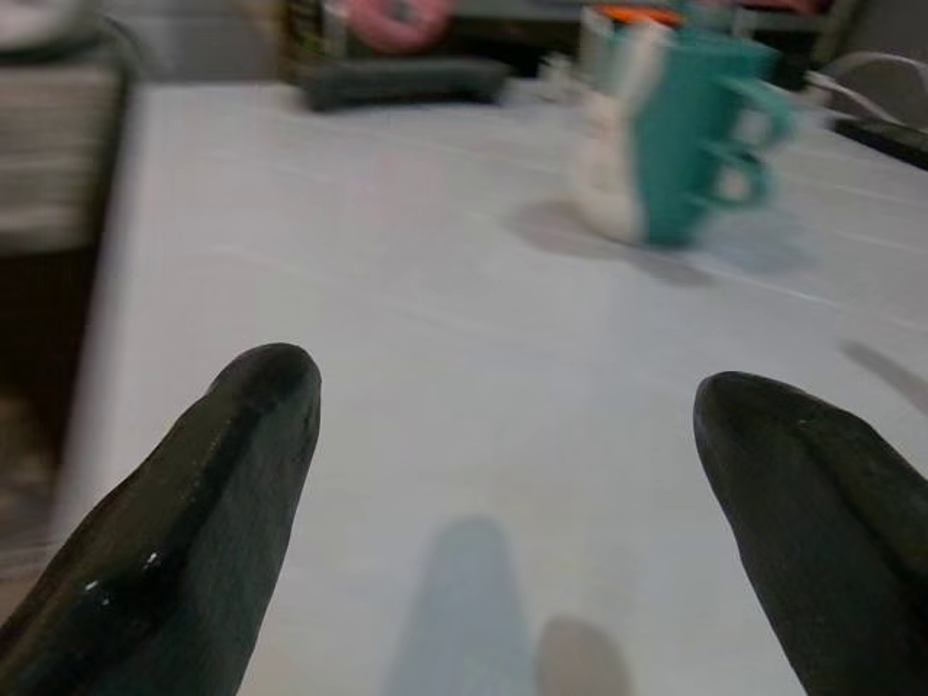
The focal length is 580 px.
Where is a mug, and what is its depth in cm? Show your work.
Position in the image: (672, 93)
Edges: (585, 118), (761, 157)
Span in the image = sqrt((761 - 585)^2 + (157 - 118)^2) = 180 px
True span: about 8.5 cm
Distance = focal length * true span / span in the image = 580 * 8.5 / 180 = 27.4 cm
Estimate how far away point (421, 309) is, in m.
0.240
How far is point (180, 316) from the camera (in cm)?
22.4
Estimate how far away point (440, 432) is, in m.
0.179
